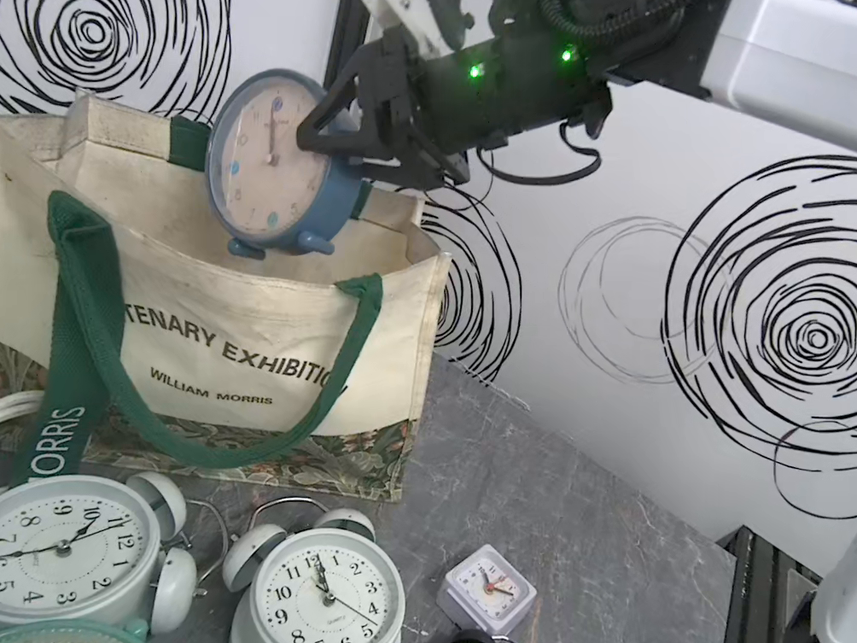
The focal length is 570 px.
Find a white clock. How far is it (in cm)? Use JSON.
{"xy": [60, 552], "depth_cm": 35.1}
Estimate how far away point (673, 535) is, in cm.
65.5
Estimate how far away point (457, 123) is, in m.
0.376
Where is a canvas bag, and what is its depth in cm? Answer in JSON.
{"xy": [236, 402], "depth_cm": 40.4}
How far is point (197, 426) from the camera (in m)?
0.420
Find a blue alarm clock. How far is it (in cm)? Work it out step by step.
Pixel: (287, 192)
Edge pixels: (247, 79), (311, 251)
Apparent size = √((311 - 247)² + (251 - 79)²) = 184 px
True size ≈ 13.7 cm
Distance = focal length · true size / apparent size = 570 · 13.7 / 184 = 42.4 cm
